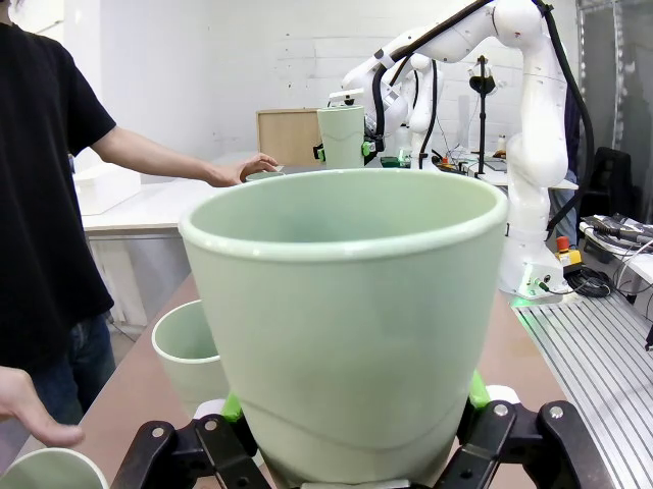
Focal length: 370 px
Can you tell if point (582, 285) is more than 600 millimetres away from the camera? Yes.
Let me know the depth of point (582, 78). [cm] ~321.8 centimetres.
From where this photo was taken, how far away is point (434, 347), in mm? ~71 millimetres.
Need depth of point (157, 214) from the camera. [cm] ~116.0 centimetres.
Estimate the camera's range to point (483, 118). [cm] ~209.5 centimetres.
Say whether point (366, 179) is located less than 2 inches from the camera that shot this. No.
